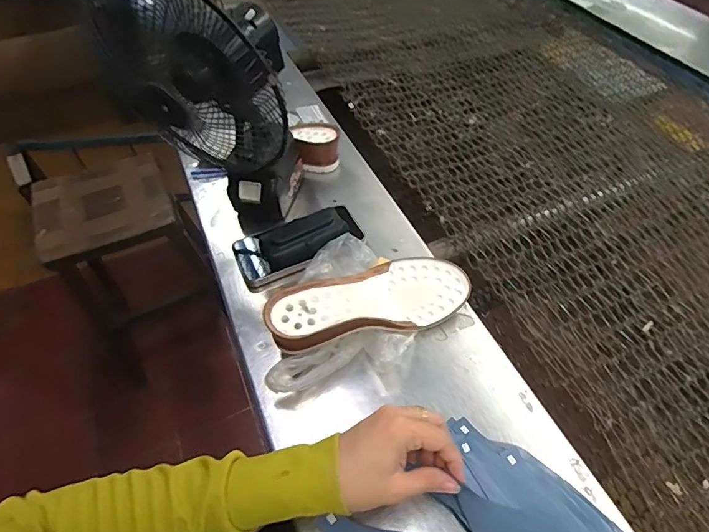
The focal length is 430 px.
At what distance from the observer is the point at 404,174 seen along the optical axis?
0.708 meters

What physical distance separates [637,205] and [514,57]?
503 mm

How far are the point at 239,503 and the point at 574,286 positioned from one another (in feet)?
1.546

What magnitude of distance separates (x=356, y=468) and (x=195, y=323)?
45.72 inches

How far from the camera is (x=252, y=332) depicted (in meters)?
0.514

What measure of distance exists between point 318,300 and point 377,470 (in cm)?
19.4

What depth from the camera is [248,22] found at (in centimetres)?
48.7

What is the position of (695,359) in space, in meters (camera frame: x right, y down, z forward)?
(0.415, 0.114, 0.486)

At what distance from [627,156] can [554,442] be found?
56.1 cm

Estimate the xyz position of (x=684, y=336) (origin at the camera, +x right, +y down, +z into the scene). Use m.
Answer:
(0.416, 0.088, 0.505)

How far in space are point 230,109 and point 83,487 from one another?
1.314 ft

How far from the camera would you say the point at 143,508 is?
316 millimetres

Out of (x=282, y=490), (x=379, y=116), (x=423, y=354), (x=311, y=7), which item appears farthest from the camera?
(x=311, y=7)

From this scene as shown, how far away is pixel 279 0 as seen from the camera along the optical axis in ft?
3.946

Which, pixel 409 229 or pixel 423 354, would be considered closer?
pixel 423 354

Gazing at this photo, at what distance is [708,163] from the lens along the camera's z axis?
696 millimetres

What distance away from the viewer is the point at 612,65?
0.942 m

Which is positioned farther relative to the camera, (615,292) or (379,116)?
(379,116)

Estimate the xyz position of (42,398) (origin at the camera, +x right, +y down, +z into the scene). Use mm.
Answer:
(-955, 412, 1435)

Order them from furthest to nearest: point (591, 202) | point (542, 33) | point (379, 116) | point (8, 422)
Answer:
point (8, 422) → point (542, 33) → point (379, 116) → point (591, 202)

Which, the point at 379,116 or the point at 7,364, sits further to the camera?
the point at 7,364

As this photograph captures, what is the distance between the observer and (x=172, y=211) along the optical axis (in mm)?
1069

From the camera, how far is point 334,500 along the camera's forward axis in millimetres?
313
